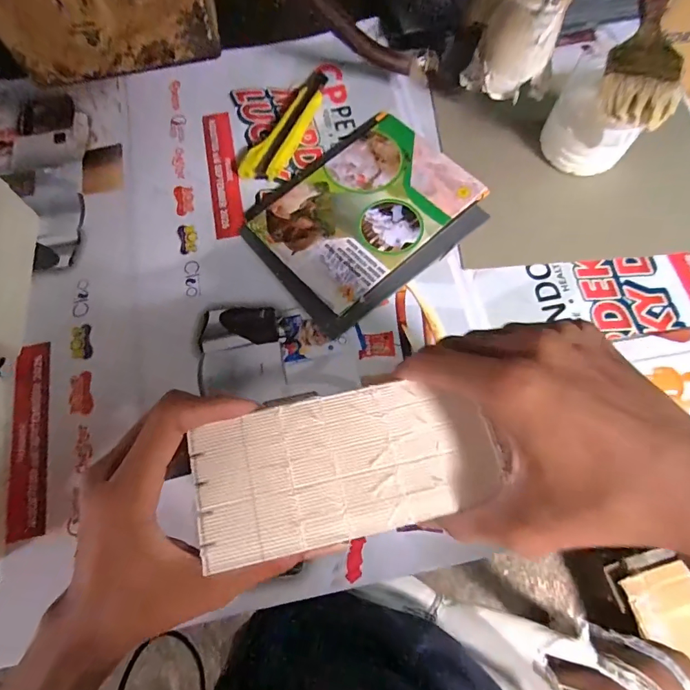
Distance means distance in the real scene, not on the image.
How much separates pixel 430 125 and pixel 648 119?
21.4 cm

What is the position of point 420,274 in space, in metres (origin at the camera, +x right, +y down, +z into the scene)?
(0.075, -0.071, 0.417)

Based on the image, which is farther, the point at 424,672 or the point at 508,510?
the point at 424,672

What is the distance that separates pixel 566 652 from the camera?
48.1 cm

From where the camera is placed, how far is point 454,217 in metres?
0.430

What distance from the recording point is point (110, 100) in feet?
1.597

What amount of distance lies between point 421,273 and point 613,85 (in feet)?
0.745

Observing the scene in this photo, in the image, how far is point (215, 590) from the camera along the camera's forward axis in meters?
0.208

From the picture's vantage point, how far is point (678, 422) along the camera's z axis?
0.555 ft

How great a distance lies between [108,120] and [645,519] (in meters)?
0.604

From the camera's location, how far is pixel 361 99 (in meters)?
0.501

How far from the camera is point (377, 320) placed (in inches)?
15.86

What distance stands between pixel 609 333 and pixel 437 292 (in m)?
0.167

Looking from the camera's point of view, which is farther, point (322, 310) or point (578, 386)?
point (322, 310)

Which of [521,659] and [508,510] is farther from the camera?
[521,659]

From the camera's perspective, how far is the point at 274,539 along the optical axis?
20.0 centimetres

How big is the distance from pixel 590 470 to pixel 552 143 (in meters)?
0.407

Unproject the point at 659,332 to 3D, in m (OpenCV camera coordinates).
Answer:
(0.298, -0.012, 0.395)

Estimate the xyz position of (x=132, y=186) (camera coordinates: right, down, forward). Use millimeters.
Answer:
(-237, -176, 464)

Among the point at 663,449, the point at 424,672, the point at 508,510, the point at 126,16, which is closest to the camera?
the point at 663,449

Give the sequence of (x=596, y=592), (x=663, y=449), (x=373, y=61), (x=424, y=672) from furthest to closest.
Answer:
1. (x=596, y=592)
2. (x=373, y=61)
3. (x=424, y=672)
4. (x=663, y=449)

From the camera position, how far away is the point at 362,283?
0.409m

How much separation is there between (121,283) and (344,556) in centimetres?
33.8
